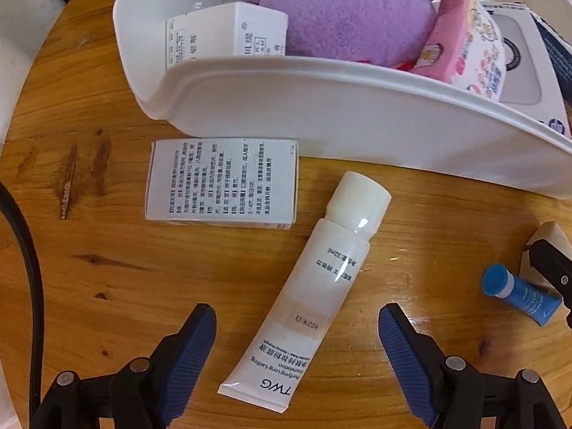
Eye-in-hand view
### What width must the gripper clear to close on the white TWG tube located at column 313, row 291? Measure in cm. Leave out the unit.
2.9

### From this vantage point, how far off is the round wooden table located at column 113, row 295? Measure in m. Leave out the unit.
0.128

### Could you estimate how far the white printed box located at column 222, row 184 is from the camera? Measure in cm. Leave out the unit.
12.7

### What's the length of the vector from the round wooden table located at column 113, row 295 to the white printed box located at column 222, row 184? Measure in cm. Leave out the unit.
8.7

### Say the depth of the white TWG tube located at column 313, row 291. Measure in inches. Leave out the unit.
5.0

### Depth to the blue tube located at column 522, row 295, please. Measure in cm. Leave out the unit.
13.6

